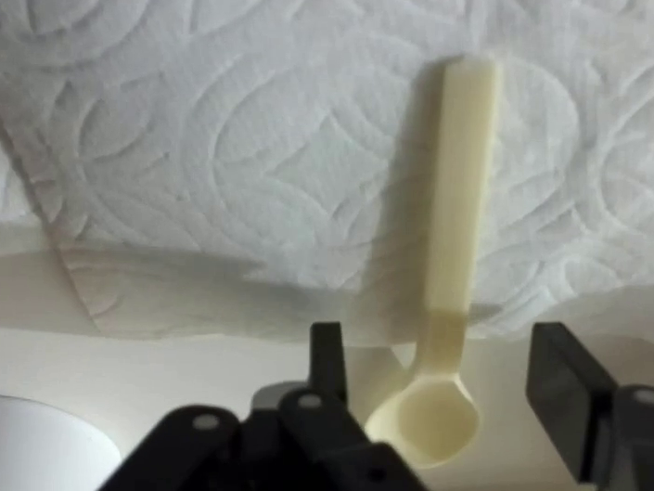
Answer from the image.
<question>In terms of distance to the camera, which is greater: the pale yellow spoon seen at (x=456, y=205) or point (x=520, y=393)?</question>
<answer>Point (x=520, y=393) sits farther back.</answer>
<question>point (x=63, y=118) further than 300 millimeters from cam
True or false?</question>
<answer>false</answer>
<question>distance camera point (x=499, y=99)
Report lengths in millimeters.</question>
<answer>Approximately 127 millimeters.</answer>
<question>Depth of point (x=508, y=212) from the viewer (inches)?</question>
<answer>Roughly 6 inches.</answer>
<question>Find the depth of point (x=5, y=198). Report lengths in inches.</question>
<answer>It's about 6 inches away.</answer>
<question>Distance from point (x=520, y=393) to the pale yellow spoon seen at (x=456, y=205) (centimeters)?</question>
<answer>Somewhere around 9 centimeters.</answer>
